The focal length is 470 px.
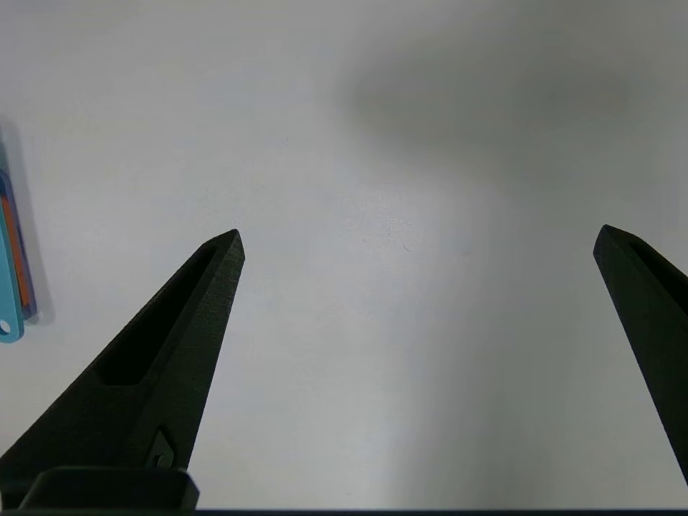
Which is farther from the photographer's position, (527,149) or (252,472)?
(252,472)

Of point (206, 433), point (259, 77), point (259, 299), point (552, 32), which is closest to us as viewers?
point (552, 32)

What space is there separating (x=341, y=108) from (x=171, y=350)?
0.515ft

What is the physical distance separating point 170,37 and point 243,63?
0.114 feet

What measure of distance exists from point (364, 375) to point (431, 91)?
0.149 metres

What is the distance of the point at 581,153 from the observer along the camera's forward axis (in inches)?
7.93

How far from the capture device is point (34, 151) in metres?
0.249

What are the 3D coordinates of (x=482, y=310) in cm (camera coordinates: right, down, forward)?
(7.1, 2.7, 23.2)

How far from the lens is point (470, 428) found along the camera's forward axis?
0.253 meters

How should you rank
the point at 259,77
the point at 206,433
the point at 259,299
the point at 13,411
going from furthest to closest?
the point at 13,411, the point at 206,433, the point at 259,299, the point at 259,77

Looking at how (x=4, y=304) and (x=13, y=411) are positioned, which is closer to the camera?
(x=4, y=304)

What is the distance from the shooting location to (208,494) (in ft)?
0.987

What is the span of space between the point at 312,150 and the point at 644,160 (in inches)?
5.93

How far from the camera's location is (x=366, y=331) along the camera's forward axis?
0.247 m

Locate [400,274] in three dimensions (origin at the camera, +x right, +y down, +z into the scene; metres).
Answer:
(0.029, 0.008, 0.234)

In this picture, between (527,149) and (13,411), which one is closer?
(527,149)

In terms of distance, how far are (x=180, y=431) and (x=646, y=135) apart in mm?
212

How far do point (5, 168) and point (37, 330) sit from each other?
0.308ft

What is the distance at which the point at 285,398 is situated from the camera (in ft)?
0.879

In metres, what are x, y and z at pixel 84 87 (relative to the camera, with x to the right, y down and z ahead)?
(-0.123, -0.081, 0.233)

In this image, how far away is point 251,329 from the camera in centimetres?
25.8

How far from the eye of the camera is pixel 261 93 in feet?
0.719

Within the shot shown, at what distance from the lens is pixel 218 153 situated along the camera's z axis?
0.232m
